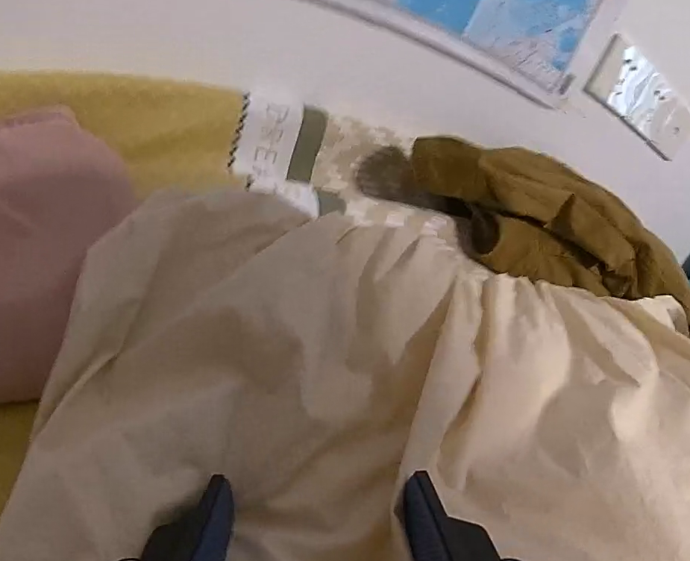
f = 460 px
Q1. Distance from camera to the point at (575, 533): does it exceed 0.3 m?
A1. no

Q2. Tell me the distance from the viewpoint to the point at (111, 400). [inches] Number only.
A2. 4.4

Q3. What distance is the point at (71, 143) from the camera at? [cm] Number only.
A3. 21.8

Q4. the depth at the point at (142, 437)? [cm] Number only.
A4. 10.2

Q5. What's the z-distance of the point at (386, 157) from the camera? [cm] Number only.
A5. 40.4

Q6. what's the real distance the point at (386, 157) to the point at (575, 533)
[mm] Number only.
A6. 345

